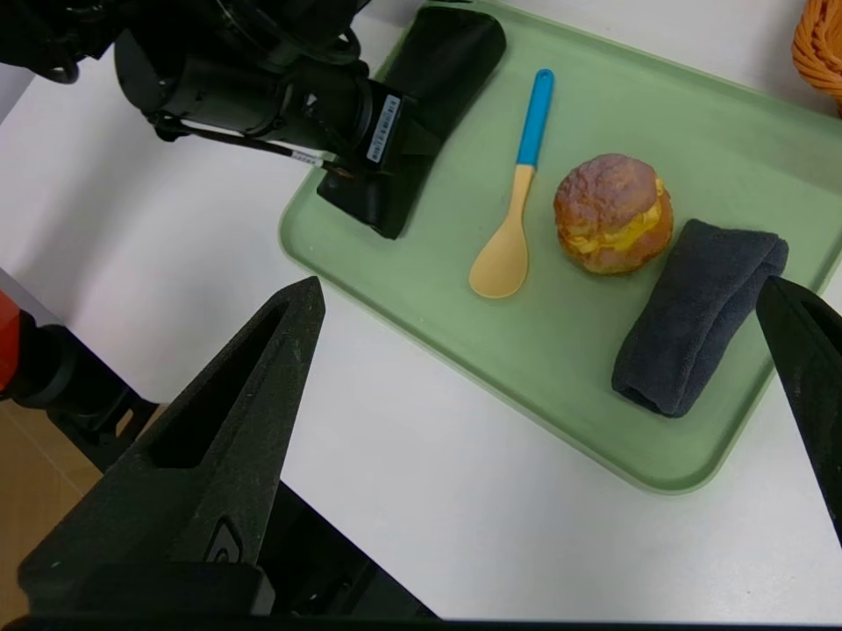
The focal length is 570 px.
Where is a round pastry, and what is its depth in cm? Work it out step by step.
Position in the image: (611, 195)
Endpoints: (603, 155), (623, 273)
Span in the image = √((623 - 603)² + (273 - 155)²) = 120 px
Physical span ≈ 7.6 cm
Distance = focal length · physical span / span in the image = 570 · 7.6 / 120 = 36.1 cm
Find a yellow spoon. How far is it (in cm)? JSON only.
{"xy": [498, 272], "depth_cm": 41.3}
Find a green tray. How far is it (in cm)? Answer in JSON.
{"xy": [767, 167], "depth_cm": 38.3}
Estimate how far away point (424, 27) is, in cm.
46.1
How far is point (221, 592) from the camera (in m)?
0.056
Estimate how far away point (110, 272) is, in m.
0.529
